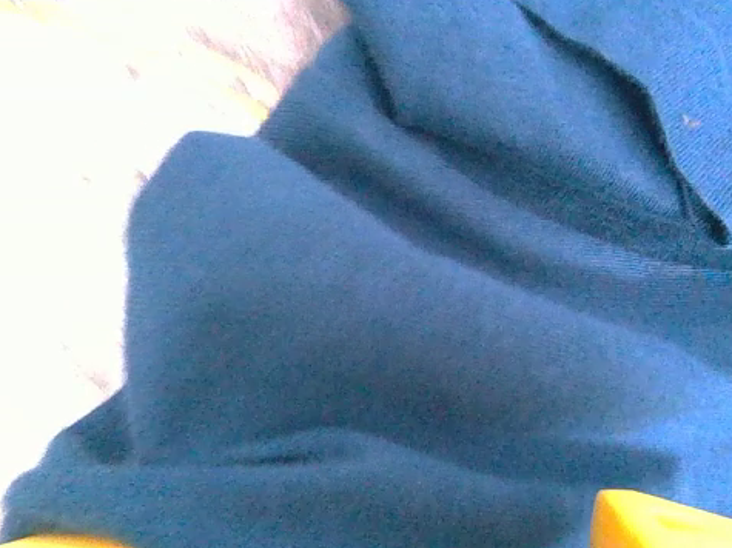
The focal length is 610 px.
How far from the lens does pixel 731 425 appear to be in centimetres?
11.9

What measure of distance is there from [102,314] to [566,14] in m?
0.105

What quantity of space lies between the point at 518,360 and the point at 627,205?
0.040m

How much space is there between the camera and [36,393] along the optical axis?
10.5 centimetres

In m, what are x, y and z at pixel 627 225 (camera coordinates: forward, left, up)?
(0.118, -0.052, 0.010)

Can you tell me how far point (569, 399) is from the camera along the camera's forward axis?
0.345 ft

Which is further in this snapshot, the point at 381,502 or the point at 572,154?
the point at 572,154

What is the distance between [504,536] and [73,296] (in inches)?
3.29

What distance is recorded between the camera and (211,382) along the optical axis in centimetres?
9.8

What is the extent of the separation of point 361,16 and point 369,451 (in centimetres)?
7.9

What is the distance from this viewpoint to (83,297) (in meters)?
0.107

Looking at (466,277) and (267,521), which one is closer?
(267,521)

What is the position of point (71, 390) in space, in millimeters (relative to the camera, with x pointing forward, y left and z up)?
(106, 51, -20)

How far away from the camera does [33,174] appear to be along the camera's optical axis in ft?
0.351

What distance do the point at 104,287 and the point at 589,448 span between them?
0.299 feet

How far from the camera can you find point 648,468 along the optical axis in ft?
0.361

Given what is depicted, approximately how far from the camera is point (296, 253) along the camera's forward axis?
0.333 feet

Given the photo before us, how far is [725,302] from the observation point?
124 mm

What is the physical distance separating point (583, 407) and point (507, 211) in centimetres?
3.9

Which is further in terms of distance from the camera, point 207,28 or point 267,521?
point 207,28

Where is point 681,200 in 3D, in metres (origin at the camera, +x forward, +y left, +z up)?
(0.117, -0.063, 0.015)
